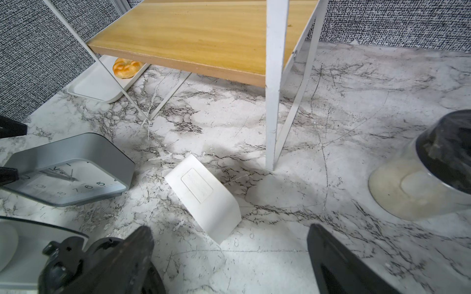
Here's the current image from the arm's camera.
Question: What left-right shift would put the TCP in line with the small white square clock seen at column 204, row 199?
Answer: 0.027 metres to the left.

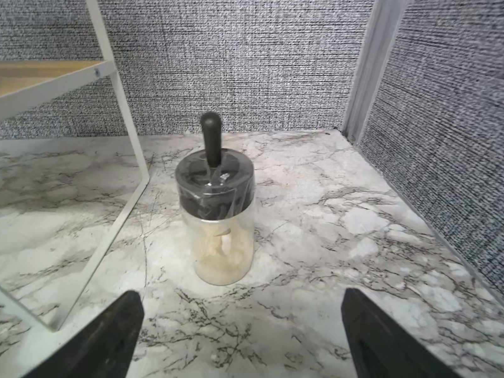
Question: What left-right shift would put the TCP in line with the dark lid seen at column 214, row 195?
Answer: 0.020 metres to the left.

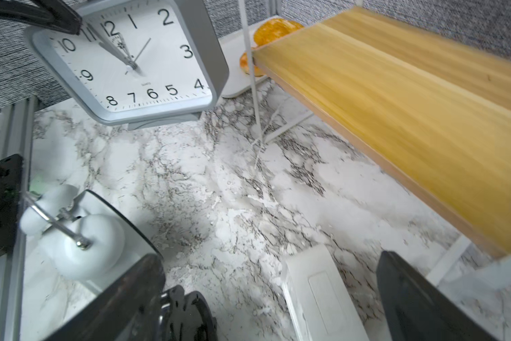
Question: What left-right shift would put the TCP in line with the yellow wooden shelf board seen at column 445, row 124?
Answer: 0.145 metres to the right.

